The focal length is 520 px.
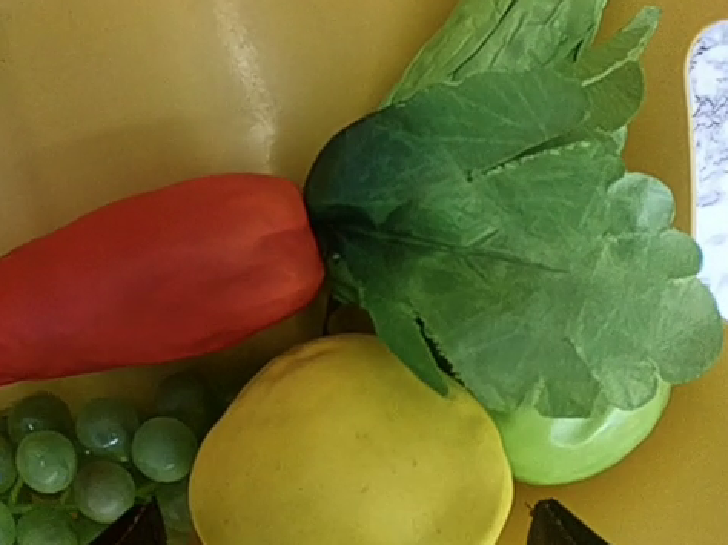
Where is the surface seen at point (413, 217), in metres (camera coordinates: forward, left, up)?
(0.104, -0.010, 0.011)

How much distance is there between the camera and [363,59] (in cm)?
14.6

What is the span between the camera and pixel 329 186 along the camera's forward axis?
0.113m

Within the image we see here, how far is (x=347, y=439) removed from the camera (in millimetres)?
98

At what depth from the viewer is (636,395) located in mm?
91

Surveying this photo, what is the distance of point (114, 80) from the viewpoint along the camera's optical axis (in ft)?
0.412

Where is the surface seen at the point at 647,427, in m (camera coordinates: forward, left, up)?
(0.125, -0.078, -0.043)

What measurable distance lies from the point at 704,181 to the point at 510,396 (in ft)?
0.611

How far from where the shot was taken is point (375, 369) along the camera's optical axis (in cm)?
10.8

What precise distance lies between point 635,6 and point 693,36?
0.019 m

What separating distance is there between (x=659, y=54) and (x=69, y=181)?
16.9 cm

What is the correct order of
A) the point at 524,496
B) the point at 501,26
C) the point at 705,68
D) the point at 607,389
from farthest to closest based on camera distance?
1. the point at 705,68
2. the point at 524,496
3. the point at 501,26
4. the point at 607,389

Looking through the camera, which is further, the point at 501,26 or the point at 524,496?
the point at 524,496

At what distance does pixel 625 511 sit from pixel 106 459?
146mm

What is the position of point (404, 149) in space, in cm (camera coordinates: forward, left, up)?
(10.3, -0.8, 2.5)

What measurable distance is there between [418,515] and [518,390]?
1.22 inches

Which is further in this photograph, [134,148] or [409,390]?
[134,148]

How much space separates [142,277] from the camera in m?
0.103

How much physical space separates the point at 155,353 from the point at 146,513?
0.037 metres

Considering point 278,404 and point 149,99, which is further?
point 149,99

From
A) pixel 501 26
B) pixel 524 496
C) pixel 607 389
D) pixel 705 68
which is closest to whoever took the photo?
pixel 607 389

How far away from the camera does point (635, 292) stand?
93 mm

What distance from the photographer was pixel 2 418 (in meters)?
0.128
